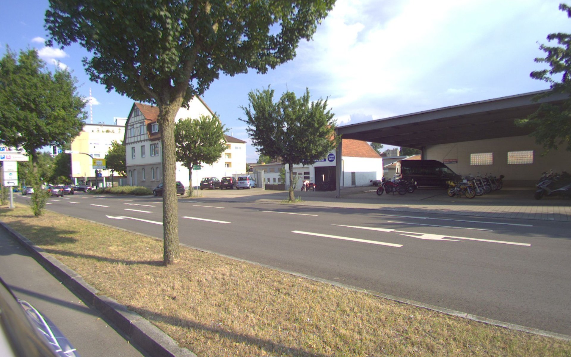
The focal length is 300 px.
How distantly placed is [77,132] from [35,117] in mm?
2179

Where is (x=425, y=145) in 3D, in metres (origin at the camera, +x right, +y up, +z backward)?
(15.43, 3.26, -31.68)

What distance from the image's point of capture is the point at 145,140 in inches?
1533

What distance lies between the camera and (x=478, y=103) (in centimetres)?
1541

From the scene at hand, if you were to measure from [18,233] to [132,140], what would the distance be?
3633 centimetres

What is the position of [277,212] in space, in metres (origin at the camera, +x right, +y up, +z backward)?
(-0.15, -1.59, -13.77)

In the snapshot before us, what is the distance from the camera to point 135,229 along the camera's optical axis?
363 inches

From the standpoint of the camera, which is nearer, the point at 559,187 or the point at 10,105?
the point at 10,105

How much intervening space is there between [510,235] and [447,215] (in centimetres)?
415

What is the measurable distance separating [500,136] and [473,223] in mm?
23645

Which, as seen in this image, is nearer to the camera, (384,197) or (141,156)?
(384,197)

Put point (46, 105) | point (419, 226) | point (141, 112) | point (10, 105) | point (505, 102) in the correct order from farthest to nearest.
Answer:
1. point (141, 112)
2. point (505, 102)
3. point (46, 105)
4. point (10, 105)
5. point (419, 226)

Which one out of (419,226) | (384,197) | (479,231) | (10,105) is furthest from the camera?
(384,197)

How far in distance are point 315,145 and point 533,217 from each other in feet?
38.5

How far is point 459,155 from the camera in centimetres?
3318

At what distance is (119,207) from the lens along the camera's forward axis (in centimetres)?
1845

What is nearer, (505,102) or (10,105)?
(10,105)

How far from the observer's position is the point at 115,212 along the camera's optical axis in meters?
15.7

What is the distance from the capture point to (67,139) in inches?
470

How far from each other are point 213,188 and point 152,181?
8669 mm

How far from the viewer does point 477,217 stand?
1107 cm

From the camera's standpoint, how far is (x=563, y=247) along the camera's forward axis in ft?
19.8

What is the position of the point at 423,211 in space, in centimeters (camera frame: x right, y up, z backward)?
(628, -146, -1306)
